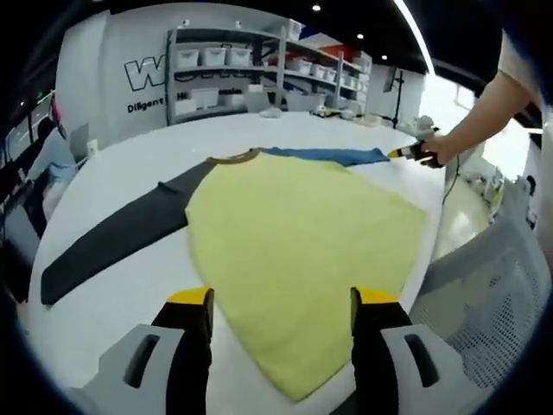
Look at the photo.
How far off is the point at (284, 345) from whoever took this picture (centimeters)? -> The camera is 11.9 cm from the point at (284, 345).
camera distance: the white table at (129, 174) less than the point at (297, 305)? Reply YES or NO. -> NO
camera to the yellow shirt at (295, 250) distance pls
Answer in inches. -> Looks like 8.2 in.
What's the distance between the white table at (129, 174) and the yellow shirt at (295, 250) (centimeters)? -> Around 44.9 cm.
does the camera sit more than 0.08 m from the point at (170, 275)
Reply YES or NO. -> YES
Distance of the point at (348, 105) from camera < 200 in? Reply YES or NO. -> YES
